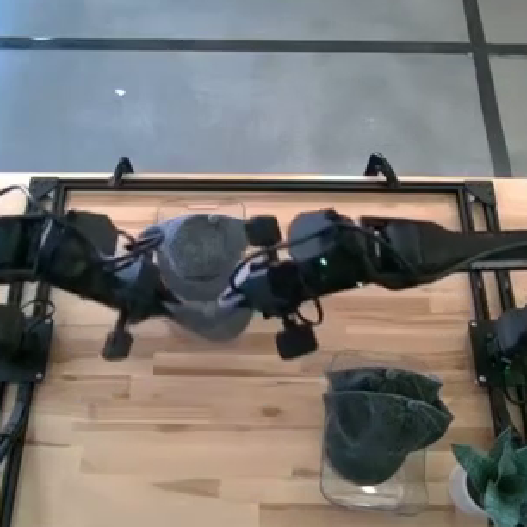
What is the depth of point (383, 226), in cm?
65.5
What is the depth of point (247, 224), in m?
0.69
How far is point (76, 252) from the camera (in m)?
0.60
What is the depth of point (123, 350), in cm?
67.3
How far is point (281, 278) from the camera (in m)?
0.65
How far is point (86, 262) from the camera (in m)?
0.61
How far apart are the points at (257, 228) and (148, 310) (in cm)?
17.5
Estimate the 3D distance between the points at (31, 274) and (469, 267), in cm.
50.4
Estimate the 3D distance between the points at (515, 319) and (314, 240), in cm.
48.4
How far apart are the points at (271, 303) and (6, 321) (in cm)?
51.0
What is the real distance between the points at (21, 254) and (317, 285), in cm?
35.2
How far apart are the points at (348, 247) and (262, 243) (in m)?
0.13
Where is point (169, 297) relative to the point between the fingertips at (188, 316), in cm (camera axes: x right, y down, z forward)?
-2.3, -2.7, -2.2
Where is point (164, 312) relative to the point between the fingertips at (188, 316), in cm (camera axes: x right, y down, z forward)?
-2.9, -0.7, -3.2
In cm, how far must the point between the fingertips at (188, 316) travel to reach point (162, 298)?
4.8
